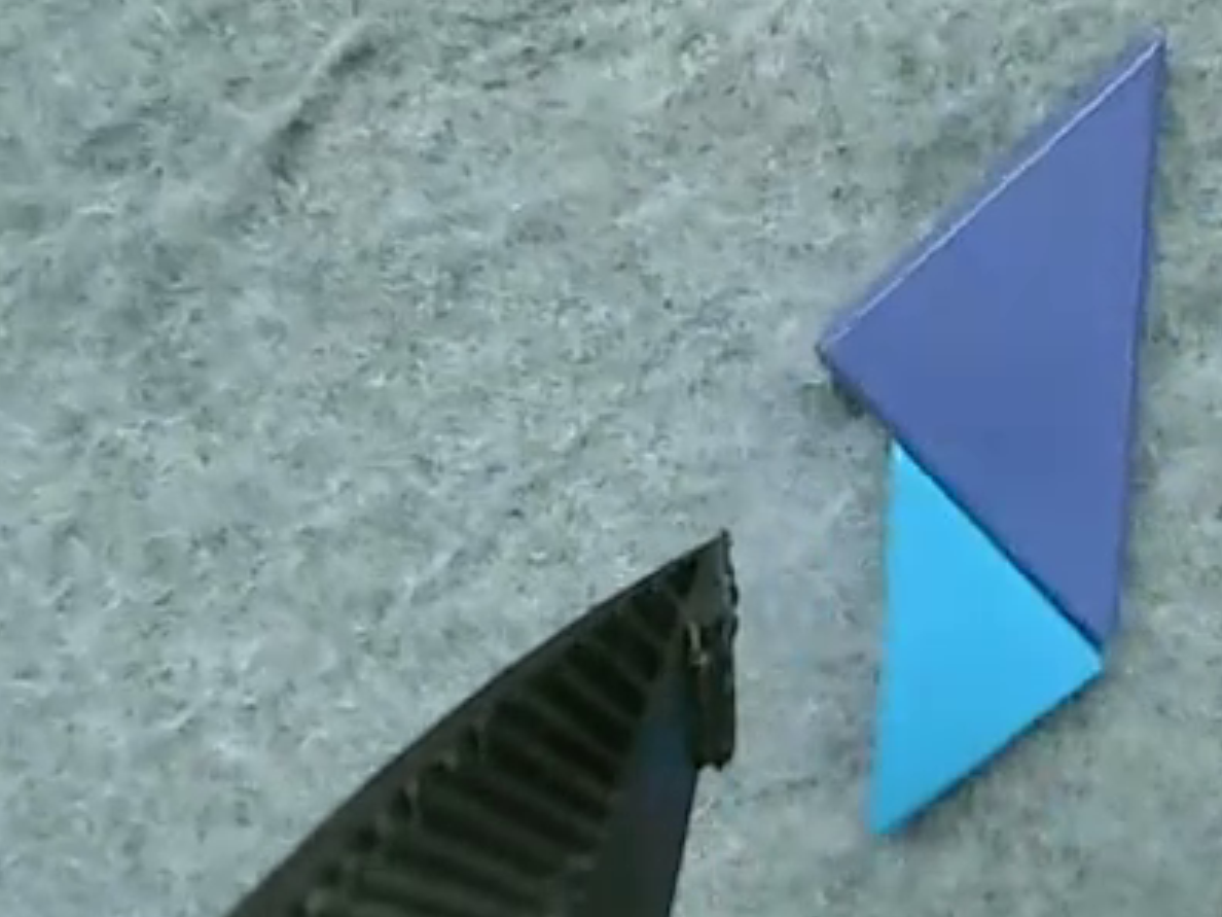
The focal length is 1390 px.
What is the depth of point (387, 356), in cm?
16.4
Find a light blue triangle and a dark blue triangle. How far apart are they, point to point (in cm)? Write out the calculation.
Light blue triangle: at (958, 649), depth: about 15.4 cm
Dark blue triangle: at (1029, 334), depth: about 14.5 cm
Offset in the image plane: about 3.5 cm
Depth offset = 15.4 - 14.5 = 0.9 cm
Straight-line distance = sqrt(offset in the image plane^2 + depth offset^2) = sqrt(3.5^2 + 0.9^2) = 3.6 cm
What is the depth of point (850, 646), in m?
0.16
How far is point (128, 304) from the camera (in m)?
0.17
